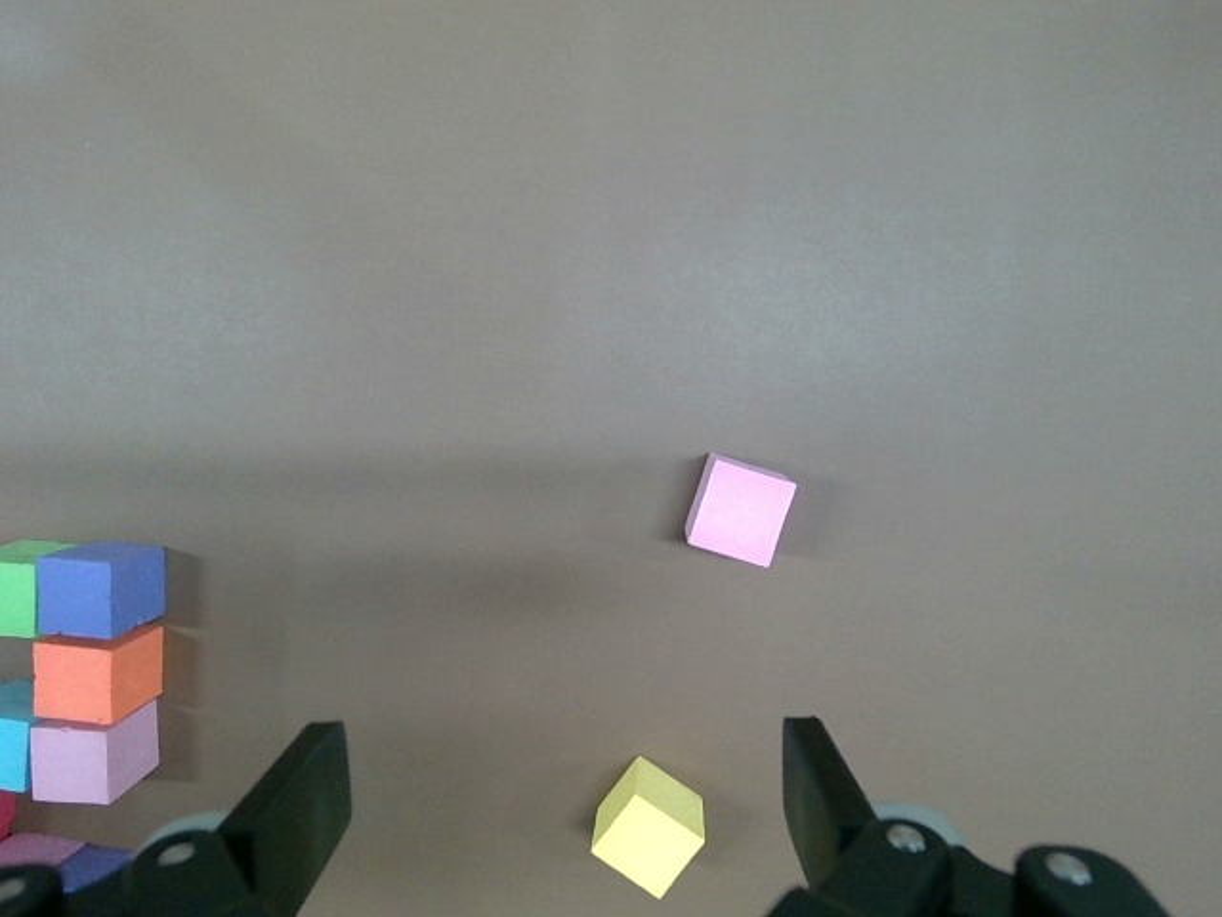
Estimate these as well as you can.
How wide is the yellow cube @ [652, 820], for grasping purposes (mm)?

It measures about 79mm.

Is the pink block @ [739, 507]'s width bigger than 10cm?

No.

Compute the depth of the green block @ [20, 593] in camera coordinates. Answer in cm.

Maybe 54.9cm.

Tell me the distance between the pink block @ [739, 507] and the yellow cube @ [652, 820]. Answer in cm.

About 24.2cm apart.

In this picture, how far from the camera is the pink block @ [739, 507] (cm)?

The camera is 50.9cm from the pink block @ [739, 507].

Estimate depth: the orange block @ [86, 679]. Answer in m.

Maybe 0.553m.

